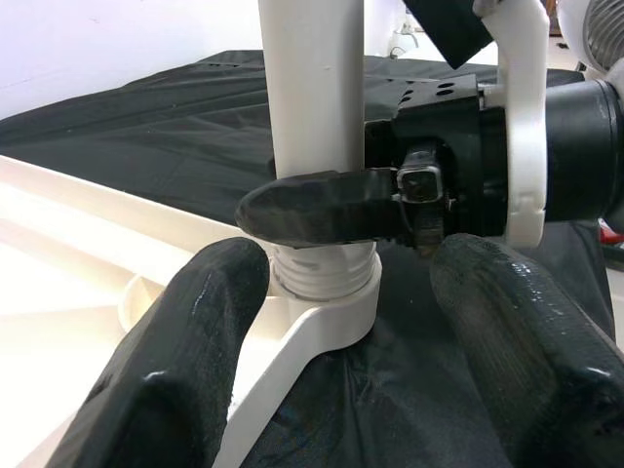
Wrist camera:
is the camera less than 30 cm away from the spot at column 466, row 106 Yes.
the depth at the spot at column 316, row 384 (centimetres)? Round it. Somewhere near 18 cm.
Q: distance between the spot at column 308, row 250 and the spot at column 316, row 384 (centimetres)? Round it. Approximately 6 cm.
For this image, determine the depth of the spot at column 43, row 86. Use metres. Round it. Its depth is about 0.52 m.
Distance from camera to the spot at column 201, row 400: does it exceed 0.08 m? No.
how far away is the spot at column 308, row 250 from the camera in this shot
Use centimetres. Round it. Depth: 16 cm.
